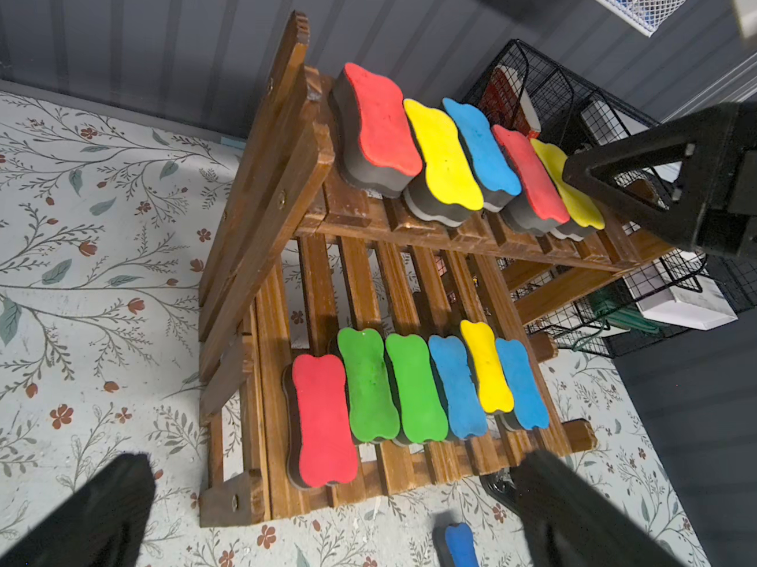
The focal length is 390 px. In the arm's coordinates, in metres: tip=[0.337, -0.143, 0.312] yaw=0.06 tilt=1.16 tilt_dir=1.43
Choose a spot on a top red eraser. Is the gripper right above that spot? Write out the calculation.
Top red eraser: pixel (385, 137)
Where the gripper would land: (180, 536)
Offset right in the image ≈ 0.029 m
Offset up in the image ≈ 0.133 m
Image right, in the arm's axes = (cos(yaw), sin(yaw)) = (cos(0.06), sin(0.06)) = (0.998, 0.060)
Image up, in the arm's axes = (-sin(yaw), cos(yaw)) = (-0.060, 0.998)
Move = offset right * image right + offset up * image up = 0.029 * (0.998, 0.060) + 0.133 * (-0.060, 0.998) = (0.021, 0.134) m
New position = tip + move = (0.337, -0.143) + (0.021, 0.134) = (0.358, -0.009) m
Length of the move = sqrt(0.021^2 + 0.134^2) = 0.136 m
Lined up (within 0.02 m)? 0.136 >= 0.02, so no
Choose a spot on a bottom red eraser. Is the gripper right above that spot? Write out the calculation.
Bottom red eraser: pixel (327, 454)
Where the gripper would land: (180, 536)
Offset right in the image ≈ 0.054 m
Offset up in the image ≈ 0.030 m
Image right, in the arm's axes = (cos(yaw), sin(yaw)) = (cos(0.06), sin(0.06)) = (0.998, 0.060)
Image up, in the arm's axes = (-sin(yaw), cos(yaw)) = (-0.060, 0.998)
Move = offset right * image right + offset up * image up = 0.054 * (0.998, 0.060) + 0.030 * (-0.060, 0.998) = (0.052, 0.033) m
New position = tip + move = (0.337, -0.143) + (0.052, 0.033) = (0.389, -0.110) m
Length of the move = sqrt(0.052^2 + 0.033^2) = 0.062 m
Lined up (within 0.02 m)? 0.062 >= 0.02, so no
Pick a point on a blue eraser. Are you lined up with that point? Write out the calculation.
Blue eraser: pixel (446, 348)
Where the gripper would land: (180, 536)
Offset right in the image ≈ 0.155 m
Offset up in the image ≈ 0.107 m
Image right, in the arm's axes = (cos(yaw), sin(yaw)) = (cos(0.06), sin(0.06)) = (0.998, 0.060)
Image up, in the arm's axes = (-sin(yaw), cos(yaw)) = (-0.060, 0.998)
Move = offset right * image right + offset up * image up = 0.155 * (0.998, 0.060) + 0.107 * (-0.060, 0.998) = (0.148, 0.116) m
New position = tip + move = (0.337, -0.143) + (0.148, 0.116) = (0.485, -0.027) m
Length of the move = sqrt(0.148^2 + 0.116^2) = 0.188 m
Lined up (within 0.02 m)? 0.188 >= 0.02, so no
